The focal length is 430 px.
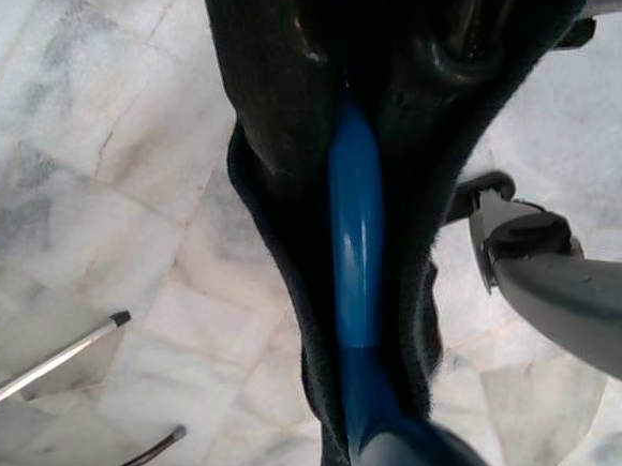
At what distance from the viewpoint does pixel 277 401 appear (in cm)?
95.3

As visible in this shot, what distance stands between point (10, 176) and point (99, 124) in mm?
214

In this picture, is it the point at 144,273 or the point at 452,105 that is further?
the point at 144,273

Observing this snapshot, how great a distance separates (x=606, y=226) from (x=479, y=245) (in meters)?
0.464

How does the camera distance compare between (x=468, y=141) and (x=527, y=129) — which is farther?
(x=527, y=129)

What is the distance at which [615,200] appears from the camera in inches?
30.57

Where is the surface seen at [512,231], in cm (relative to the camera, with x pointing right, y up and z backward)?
(20.5, 0.1, -43.1)

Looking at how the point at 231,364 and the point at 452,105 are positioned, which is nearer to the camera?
the point at 452,105

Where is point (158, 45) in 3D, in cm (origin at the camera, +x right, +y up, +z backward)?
(-26.6, 32.7, -74.0)

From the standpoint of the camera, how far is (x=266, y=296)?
871mm

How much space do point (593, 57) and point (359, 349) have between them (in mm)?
837

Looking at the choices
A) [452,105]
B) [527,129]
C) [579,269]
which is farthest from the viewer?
[527,129]

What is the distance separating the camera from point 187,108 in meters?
0.767

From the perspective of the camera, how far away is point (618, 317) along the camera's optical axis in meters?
0.278

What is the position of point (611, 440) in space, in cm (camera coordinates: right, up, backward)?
(68.8, -47.6, -95.8)

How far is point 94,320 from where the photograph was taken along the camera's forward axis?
907 mm

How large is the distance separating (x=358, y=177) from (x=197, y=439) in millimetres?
1082

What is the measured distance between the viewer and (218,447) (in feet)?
3.281

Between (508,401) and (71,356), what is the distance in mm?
939

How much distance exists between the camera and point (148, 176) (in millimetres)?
806

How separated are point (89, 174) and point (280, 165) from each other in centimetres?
84.9

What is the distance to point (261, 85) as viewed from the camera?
0.060 metres

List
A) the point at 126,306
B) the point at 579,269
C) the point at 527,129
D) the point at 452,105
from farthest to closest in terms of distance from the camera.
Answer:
the point at 126,306 → the point at 527,129 → the point at 579,269 → the point at 452,105
